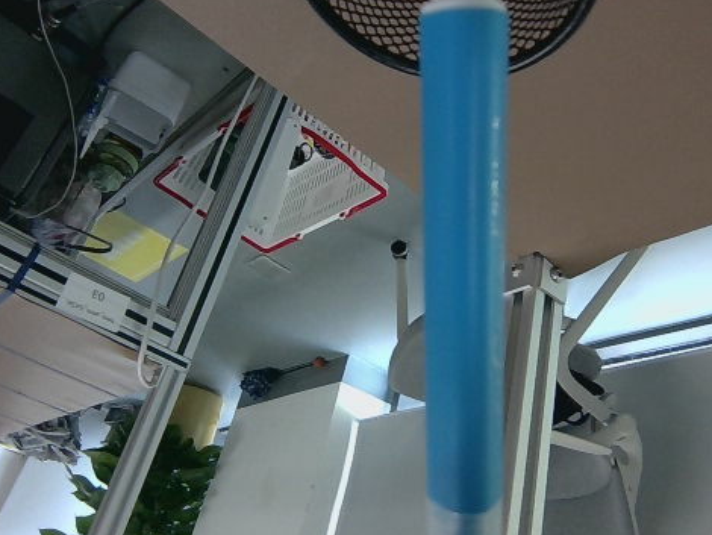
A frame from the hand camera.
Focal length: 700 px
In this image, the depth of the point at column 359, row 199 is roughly 67.2 inches.
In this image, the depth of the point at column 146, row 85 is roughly 60.1 inches.
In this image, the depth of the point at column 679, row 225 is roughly 16.3 inches.
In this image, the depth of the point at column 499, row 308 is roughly 4.3 inches.
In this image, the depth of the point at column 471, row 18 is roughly 3.8 inches.
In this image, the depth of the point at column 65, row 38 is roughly 60.2 inches.
